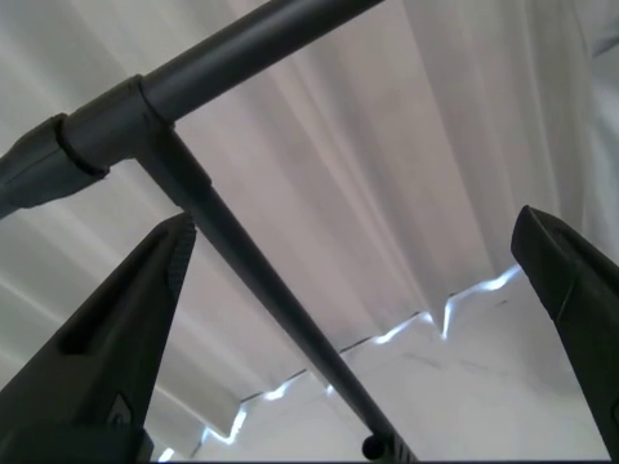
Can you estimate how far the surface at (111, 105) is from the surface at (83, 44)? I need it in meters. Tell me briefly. 0.622 meters or so.
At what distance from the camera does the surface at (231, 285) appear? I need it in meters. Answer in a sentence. I'd say 1.063 meters.
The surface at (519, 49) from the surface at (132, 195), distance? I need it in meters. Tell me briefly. roughly 0.887 meters
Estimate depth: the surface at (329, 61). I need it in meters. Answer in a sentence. It's about 0.845 meters away.
